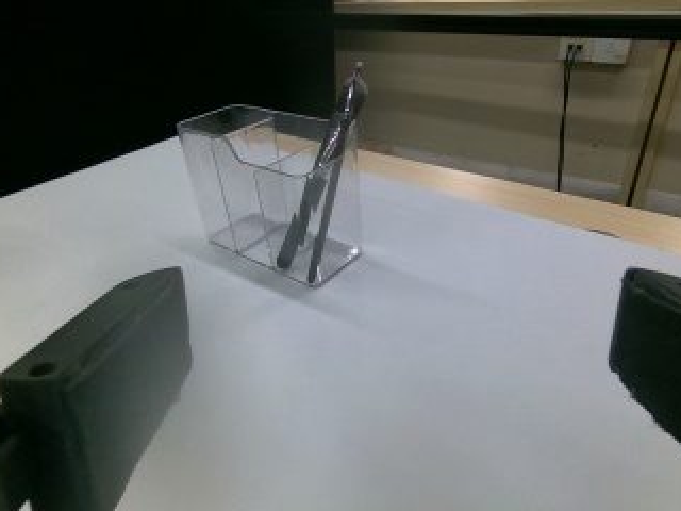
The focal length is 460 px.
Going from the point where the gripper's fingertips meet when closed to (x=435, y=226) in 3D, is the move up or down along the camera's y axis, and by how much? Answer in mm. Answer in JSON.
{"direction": "up", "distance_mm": 31}

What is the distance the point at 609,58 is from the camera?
1.19 metres

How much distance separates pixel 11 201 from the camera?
507mm

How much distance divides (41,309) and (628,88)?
4.627ft

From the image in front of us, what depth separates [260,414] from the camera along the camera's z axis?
0.24m

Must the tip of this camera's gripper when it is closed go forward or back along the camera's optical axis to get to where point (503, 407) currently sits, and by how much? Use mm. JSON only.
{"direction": "forward", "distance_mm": 119}

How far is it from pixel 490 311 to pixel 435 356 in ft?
0.18

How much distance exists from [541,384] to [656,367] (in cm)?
18.0

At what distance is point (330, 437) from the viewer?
0.23 meters

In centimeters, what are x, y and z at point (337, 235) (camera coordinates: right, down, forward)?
(-0.2, -1.4, 32.8)

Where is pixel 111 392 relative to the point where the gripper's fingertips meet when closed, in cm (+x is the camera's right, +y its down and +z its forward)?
(-4.6, 1.3, -4.5)

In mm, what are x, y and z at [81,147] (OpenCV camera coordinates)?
(-461, -192, 841)

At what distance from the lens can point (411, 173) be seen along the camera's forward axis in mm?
536

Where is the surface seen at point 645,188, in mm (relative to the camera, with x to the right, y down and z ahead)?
(894, -196, 1309)

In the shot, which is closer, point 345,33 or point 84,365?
point 84,365

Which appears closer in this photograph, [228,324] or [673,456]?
[673,456]

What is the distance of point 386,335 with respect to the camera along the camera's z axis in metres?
0.28

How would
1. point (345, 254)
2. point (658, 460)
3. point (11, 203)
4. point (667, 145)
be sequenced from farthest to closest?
1. point (667, 145)
2. point (11, 203)
3. point (345, 254)
4. point (658, 460)

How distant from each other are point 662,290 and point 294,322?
9.63 inches

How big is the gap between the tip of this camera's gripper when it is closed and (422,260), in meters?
0.24

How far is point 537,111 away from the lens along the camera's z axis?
54.03 inches

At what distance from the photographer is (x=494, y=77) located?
140.0 cm

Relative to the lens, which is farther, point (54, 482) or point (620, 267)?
point (620, 267)

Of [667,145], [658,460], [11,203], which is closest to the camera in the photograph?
[658,460]

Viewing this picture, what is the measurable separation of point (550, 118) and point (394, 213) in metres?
1.17

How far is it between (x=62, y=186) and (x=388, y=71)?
4.268 ft

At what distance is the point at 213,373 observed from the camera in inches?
10.60
